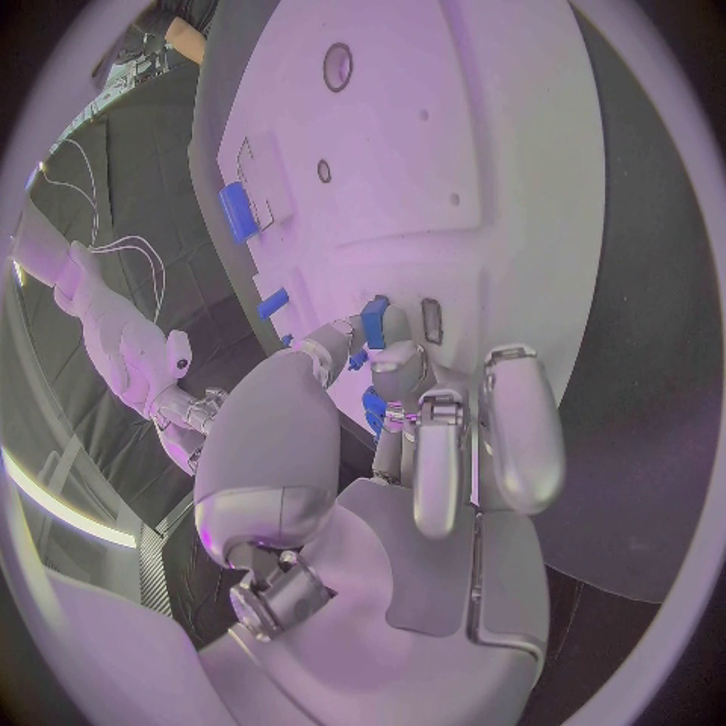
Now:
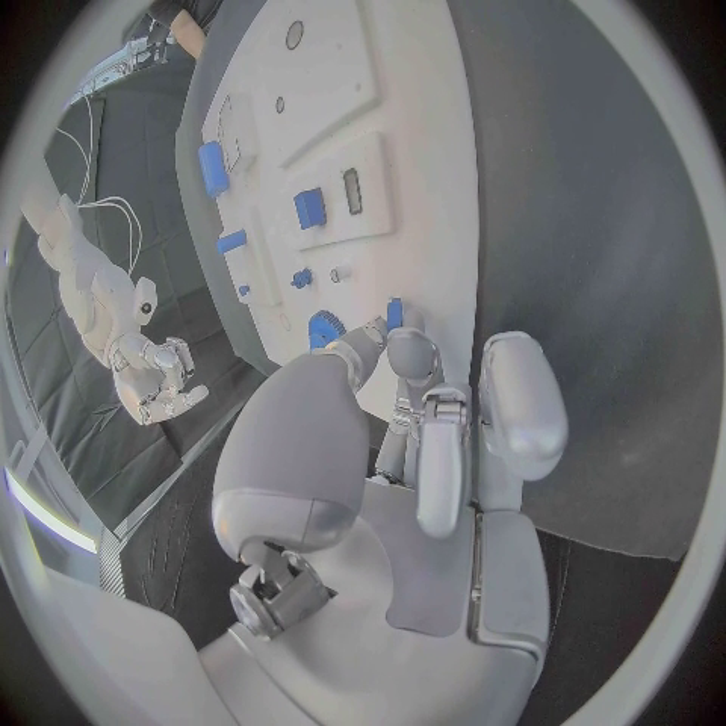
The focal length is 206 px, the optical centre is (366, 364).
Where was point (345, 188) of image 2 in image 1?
[423, 312]
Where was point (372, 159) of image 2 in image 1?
[464, 299]
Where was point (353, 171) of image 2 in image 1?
[436, 301]
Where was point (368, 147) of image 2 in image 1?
[460, 283]
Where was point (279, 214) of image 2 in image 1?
[328, 288]
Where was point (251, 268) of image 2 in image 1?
[295, 322]
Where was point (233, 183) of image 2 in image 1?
[266, 235]
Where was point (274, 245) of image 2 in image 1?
[322, 311]
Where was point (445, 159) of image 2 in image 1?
[549, 328]
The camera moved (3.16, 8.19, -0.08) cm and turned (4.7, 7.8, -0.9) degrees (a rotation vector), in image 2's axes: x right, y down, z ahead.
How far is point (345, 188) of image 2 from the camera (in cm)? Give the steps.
Match in image 1: (423, 312)
Lens distortion: too large to triangulate
Depth by eye ≈ 12.1 cm
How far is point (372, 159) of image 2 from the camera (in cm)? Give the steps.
Match in image 1: (464, 299)
Lens distortion: too large to triangulate
Depth by eye ≈ 10.1 cm
